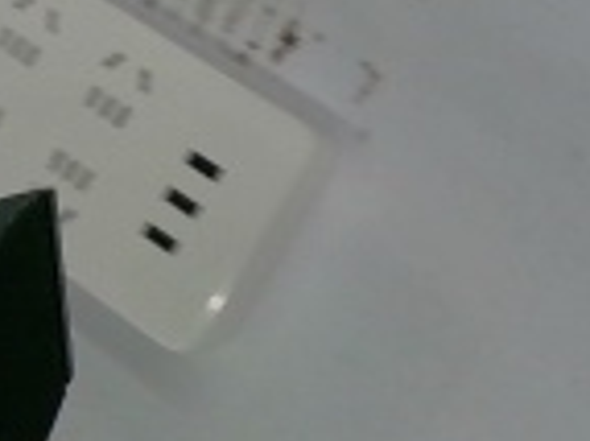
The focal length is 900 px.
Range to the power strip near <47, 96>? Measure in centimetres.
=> 30.7 centimetres
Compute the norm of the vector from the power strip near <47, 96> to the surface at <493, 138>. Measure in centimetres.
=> 15.2 centimetres
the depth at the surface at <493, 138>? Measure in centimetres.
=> 29.6 centimetres
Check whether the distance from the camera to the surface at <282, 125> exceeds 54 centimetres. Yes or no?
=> no
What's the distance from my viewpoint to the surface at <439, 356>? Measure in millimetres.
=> 299 millimetres
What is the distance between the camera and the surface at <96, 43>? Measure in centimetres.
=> 30.3 centimetres
